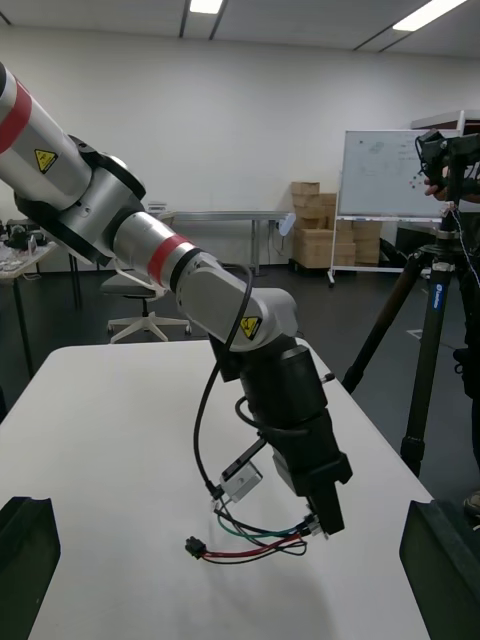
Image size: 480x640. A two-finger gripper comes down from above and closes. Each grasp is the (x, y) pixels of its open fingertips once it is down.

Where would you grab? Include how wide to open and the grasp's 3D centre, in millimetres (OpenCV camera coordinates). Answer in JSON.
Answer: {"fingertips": [[224, 568], [226, 549]], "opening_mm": 27, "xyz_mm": [-11, 295, 483]}

